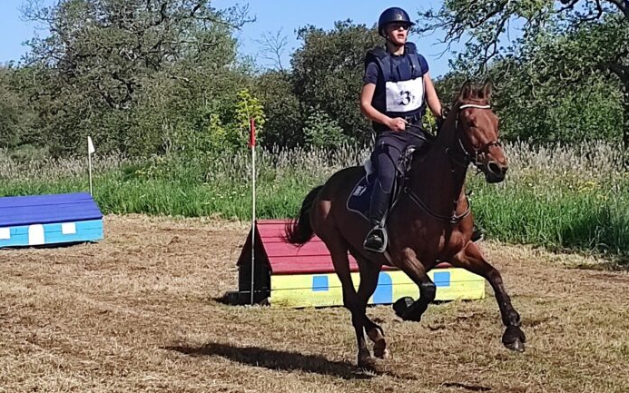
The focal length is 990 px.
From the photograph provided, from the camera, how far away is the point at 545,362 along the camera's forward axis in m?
7.56

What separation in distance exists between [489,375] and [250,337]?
2.49 m

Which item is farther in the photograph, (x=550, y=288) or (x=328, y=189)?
(x=550, y=288)

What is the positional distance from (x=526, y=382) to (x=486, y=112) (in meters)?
1.95

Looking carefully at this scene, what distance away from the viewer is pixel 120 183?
75.1ft

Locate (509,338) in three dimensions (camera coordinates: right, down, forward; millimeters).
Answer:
(1285, 934, 6561)

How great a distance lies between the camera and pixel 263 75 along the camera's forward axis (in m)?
33.7

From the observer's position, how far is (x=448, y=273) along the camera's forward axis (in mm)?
10339

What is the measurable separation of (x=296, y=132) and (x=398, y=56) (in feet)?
81.4

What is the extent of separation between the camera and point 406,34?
7.06 metres

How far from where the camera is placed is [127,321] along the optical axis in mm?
9491

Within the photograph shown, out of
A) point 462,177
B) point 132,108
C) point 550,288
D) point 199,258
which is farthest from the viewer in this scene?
point 132,108

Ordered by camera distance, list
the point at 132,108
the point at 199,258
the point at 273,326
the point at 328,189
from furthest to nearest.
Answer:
the point at 132,108
the point at 199,258
the point at 273,326
the point at 328,189

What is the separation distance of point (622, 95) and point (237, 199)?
35.5ft

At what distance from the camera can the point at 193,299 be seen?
36.2 feet

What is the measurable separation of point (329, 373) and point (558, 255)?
7.13 metres

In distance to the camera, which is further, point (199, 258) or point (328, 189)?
point (199, 258)

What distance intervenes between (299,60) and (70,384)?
2655 cm

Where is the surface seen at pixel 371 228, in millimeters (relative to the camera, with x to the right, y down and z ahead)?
(405, 226, 7049)

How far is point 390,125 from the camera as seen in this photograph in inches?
275

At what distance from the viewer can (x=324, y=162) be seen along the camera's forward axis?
21.5 m

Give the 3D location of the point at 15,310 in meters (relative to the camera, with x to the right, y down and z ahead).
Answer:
(-3.07, 1.17, 10.01)

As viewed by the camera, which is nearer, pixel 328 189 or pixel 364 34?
pixel 328 189
